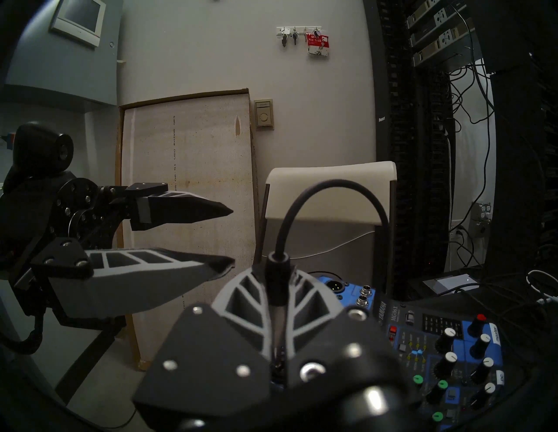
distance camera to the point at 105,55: 74 centimetres.
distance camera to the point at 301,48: 91 centimetres.
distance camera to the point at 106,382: 70 centimetres.
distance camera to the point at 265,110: 95 centimetres.
